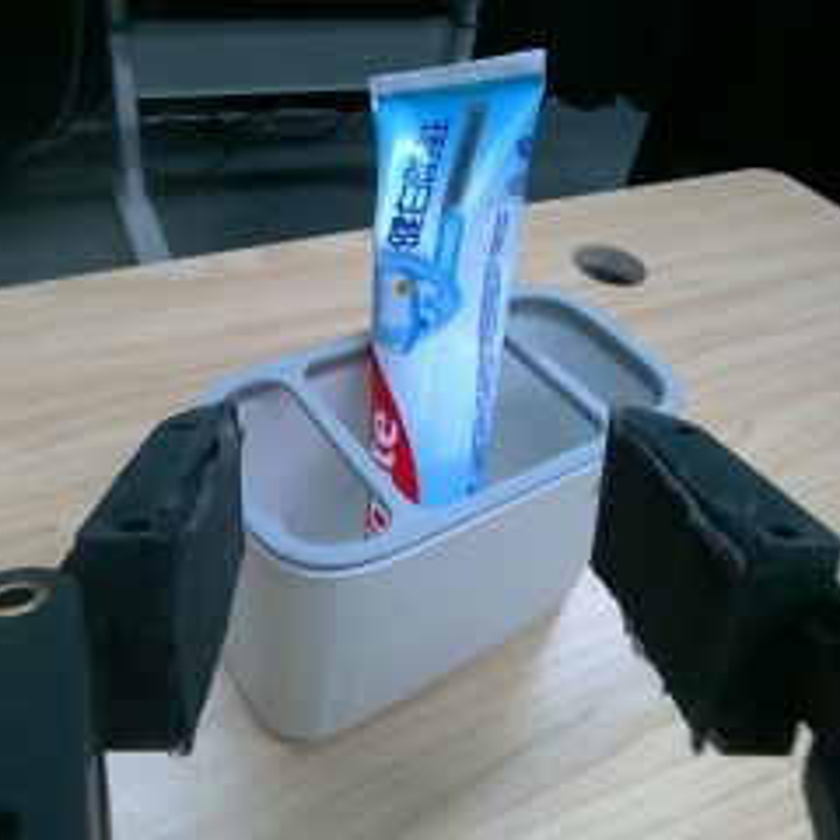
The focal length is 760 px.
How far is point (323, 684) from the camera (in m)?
0.226
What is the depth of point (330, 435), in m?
0.211
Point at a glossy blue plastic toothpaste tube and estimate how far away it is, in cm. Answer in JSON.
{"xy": [456, 113], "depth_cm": 22.6}
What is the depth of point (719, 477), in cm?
8.1
